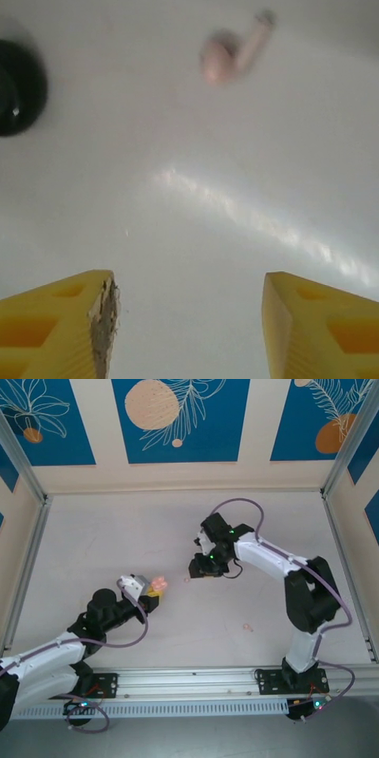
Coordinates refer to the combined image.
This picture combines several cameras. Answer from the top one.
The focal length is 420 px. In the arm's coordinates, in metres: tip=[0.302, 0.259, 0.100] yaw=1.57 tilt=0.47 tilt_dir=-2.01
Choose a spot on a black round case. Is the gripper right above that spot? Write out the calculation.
Black round case: pixel (1, 88)
Spot straight below the gripper: (276, 175)
Error right in the image ≈ -0.128 m
Error up in the image ≈ 0.029 m
Image right, in the arm's axes = (cos(yaw), sin(yaw)) = (cos(1.57), sin(1.57)) = (0.001, 1.000)
Image up, in the arm's axes = (-sin(yaw), cos(yaw)) = (-1.000, 0.001)
Move = error right × image right + error up × image up = -0.128 × (0.001, 1.000) + 0.029 × (-1.000, 0.001) = (-0.029, -0.128) m
Target = tip + move = (0.302, 0.259) + (-0.029, -0.128) = (0.273, 0.131) m
Distance to move = √((-0.029)² + (-0.128)²) = 0.131 m
Lined up (within 0.02 m)? 0.131 ≥ 0.02, so no
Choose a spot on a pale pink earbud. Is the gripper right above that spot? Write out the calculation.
Pale pink earbud: pixel (230, 51)
Spot straight below the gripper: (276, 175)
Error right in the image ≈ -0.020 m
Error up in the image ≈ 0.048 m
Image right, in the arm's axes = (cos(yaw), sin(yaw)) = (cos(1.57), sin(1.57)) = (0.001, 1.000)
Image up, in the arm's axes = (-sin(yaw), cos(yaw)) = (-1.000, 0.001)
Move = error right × image right + error up × image up = -0.020 × (0.001, 1.000) + 0.048 × (-1.000, 0.001) = (-0.048, -0.020) m
Target = tip + move = (0.302, 0.259) + (-0.048, -0.020) = (0.254, 0.239) m
Distance to move = √((-0.048)² + (-0.020)²) = 0.052 m
Lined up (within 0.02 m)? 0.052 ≥ 0.02, so no
